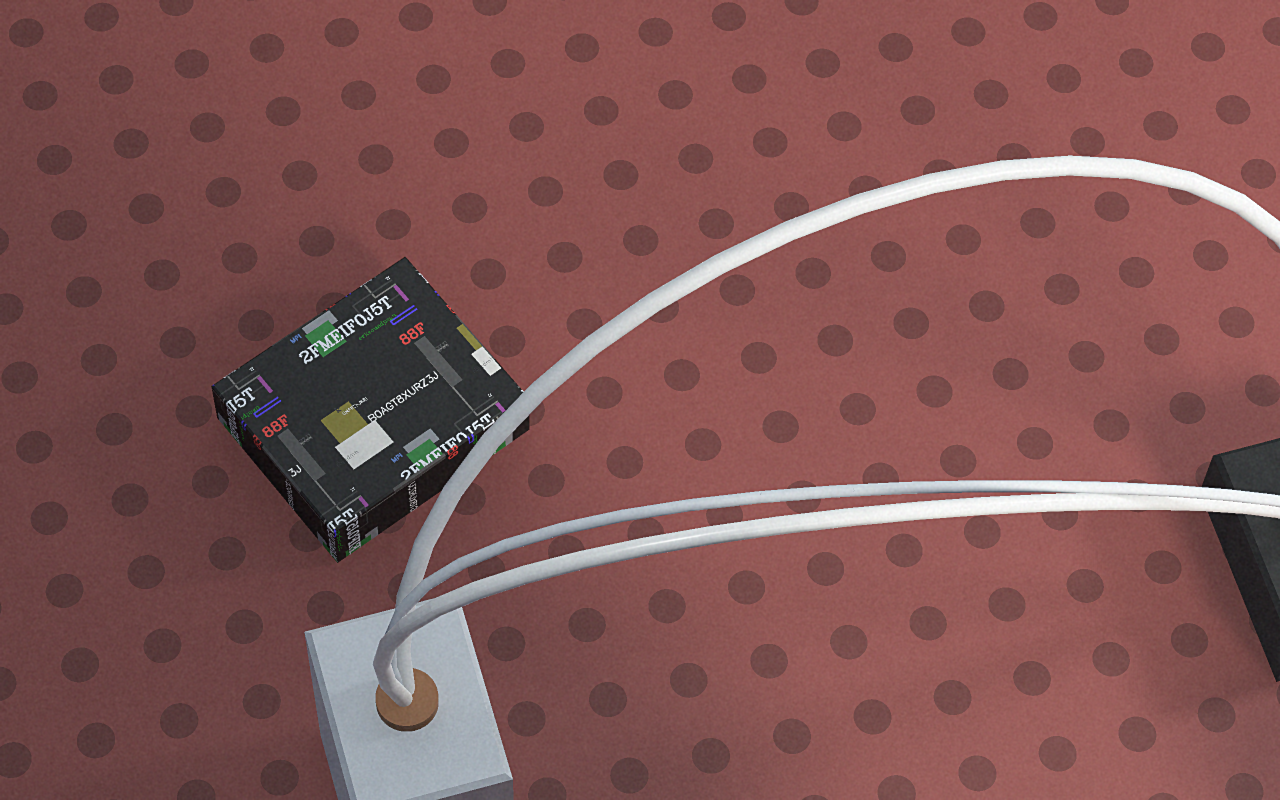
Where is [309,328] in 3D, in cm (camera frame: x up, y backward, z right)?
(2.6, -130.7, -12.1)

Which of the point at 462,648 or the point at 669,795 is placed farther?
the point at 669,795

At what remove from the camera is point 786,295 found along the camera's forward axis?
1.35m

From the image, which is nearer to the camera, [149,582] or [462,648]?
[462,648]

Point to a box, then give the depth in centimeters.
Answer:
(367, 407), 129.3 centimeters

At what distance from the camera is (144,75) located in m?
1.39

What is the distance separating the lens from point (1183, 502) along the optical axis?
116.2 centimetres

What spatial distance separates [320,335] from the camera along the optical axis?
1.31 m

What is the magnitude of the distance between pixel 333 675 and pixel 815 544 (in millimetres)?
213

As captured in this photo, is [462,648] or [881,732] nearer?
[462,648]

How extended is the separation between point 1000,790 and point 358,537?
0.810 feet

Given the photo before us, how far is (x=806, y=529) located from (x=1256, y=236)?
0.35 m

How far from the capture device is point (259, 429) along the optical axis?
1288 mm

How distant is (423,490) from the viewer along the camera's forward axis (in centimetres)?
129.6

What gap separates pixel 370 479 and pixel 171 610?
0.09 metres

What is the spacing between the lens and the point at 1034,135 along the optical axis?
138.4 centimetres

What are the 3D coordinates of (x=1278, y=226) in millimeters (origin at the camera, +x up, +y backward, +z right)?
(56, -1154, 206)

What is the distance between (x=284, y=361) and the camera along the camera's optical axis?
1.30 metres
